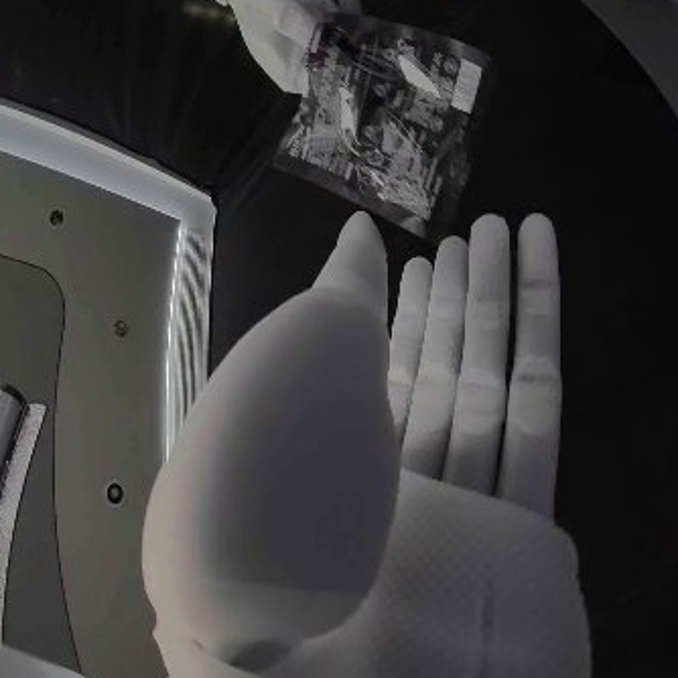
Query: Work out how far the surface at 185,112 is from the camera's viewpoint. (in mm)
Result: approx. 1033 millimetres
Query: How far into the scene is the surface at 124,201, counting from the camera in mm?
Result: approx. 1090 millimetres
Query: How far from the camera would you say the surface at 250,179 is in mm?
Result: approx. 1212 millimetres
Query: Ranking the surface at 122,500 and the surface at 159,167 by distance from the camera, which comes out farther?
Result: the surface at 159,167
